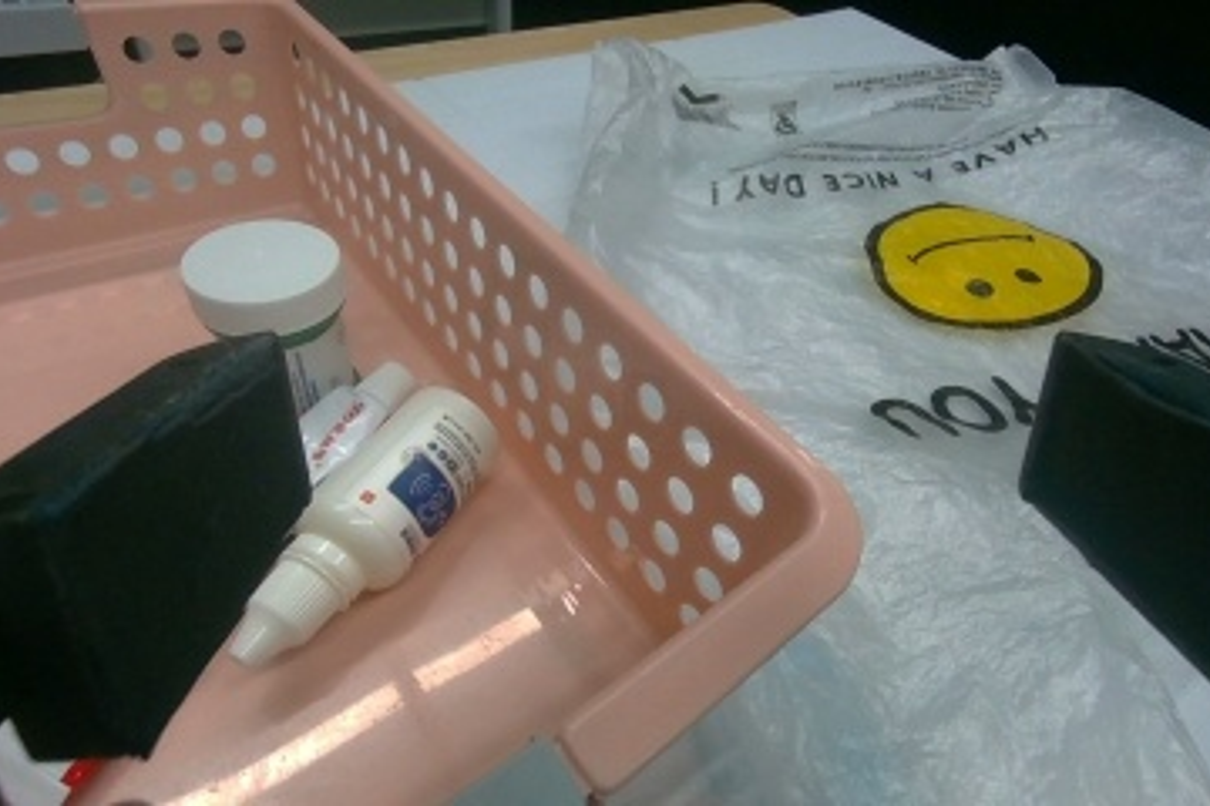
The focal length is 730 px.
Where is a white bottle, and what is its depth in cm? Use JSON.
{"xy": [394, 495], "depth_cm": 17.9}
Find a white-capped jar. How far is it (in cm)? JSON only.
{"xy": [263, 283], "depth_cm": 19.1}
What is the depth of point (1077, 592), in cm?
22.0
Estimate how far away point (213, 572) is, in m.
0.07
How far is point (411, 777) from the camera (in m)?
0.16
